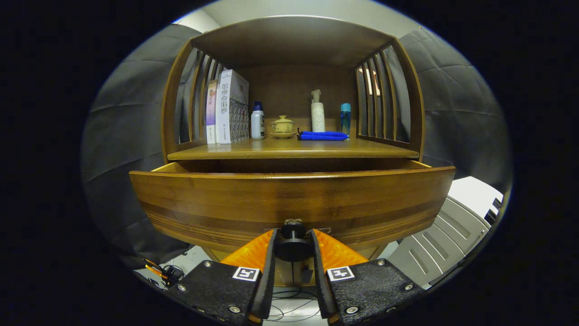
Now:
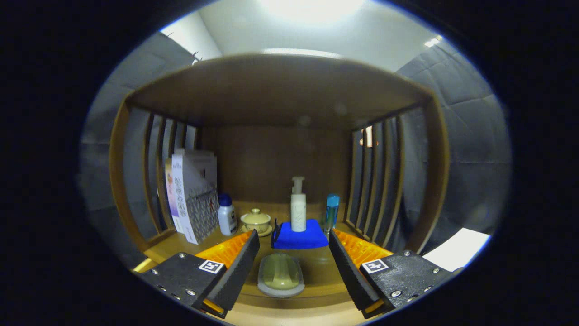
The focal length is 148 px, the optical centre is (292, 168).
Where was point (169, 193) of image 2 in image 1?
[209, 104]
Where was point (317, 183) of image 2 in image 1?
[331, 103]
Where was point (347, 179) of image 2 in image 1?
[354, 103]
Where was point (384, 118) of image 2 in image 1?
[372, 55]
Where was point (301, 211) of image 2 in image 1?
[320, 115]
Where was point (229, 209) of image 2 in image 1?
[260, 113]
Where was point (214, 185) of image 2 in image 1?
[246, 102]
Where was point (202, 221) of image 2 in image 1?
[237, 124]
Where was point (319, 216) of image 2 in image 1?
[334, 128]
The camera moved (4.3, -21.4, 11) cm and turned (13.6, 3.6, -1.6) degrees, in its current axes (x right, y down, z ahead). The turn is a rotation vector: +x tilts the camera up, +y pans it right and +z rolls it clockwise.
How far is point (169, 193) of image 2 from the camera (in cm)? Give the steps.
Match in image 1: (209, 104)
Lens distortion: too large to triangulate
Estimated depth ≈ 27.4 cm
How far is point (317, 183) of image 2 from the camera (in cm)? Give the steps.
Match in image 1: (331, 103)
Lens distortion: too large to triangulate
Estimated depth ≈ 47.2 cm
